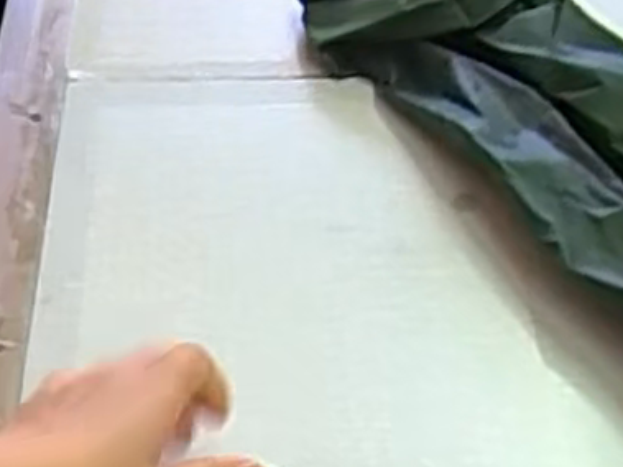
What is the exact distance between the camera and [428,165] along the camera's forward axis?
2.285ft

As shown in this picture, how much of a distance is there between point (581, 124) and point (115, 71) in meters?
0.291

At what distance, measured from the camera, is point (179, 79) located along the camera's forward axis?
0.758m

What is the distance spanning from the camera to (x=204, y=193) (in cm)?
68.1

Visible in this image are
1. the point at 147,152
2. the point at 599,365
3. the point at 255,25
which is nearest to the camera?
the point at 599,365

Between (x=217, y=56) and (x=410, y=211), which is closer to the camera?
(x=410, y=211)

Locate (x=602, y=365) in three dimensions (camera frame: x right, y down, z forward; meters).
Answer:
(0.148, 0.067, 0.623)

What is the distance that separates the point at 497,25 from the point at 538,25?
24 millimetres

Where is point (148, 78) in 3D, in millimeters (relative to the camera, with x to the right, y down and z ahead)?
(-104, -100, 761)

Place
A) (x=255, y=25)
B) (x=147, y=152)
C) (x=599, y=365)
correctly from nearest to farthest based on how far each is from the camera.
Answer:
1. (x=599, y=365)
2. (x=147, y=152)
3. (x=255, y=25)

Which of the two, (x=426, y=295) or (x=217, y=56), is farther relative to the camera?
(x=217, y=56)

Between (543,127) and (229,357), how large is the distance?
0.744ft

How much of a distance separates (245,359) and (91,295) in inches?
3.49

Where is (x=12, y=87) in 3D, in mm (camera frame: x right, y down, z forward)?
(-190, -93, 750)

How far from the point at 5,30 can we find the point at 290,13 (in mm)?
190

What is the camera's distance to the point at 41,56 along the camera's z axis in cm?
77.2

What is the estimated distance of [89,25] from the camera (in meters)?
0.800

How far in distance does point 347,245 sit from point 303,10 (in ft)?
0.659

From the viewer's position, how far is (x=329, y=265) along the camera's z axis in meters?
0.642

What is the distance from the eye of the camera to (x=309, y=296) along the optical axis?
630 mm

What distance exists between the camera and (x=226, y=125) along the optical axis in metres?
0.724

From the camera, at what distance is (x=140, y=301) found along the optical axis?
618mm
